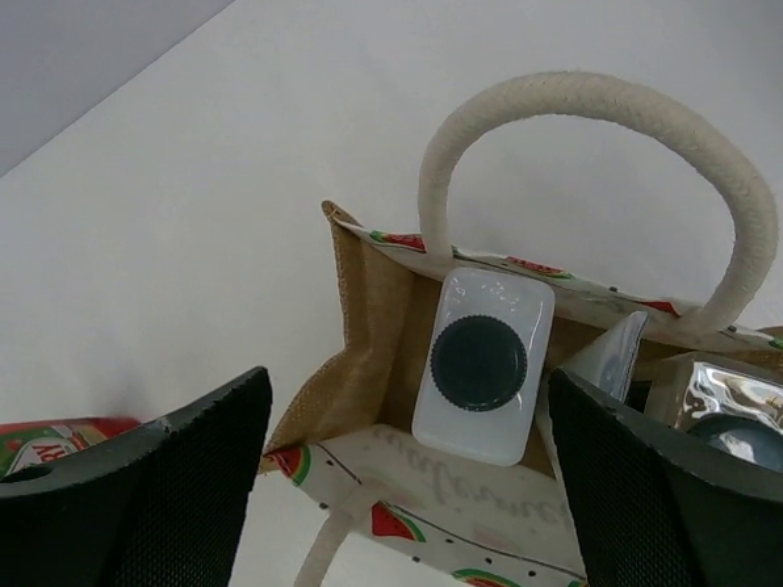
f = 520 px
[request] Fingertips to the slim pale tube @ [614, 361]: how far?
[reply] 2.8 in
[request] Please say if the dark cap @ [752, 441] is on the left or right of the tool.
[reply] right
